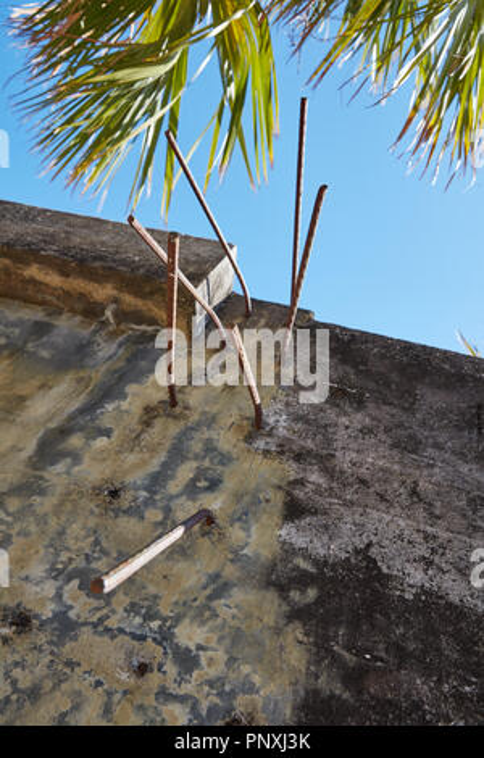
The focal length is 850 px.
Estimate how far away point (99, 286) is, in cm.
203.6
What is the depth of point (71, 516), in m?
1.556
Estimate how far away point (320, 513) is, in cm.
159.0
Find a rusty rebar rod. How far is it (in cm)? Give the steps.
Location: (299, 189)
Opposite edges: (291, 304), (304, 97)
Span in the image = sqrt((304 - 291)^2 + (304 - 97)^2) = 207 px
Physical span: about 45.0 cm
Depth = focal length * physical span / span in the image = 850 * 45.0 / 207 = 184.8 cm
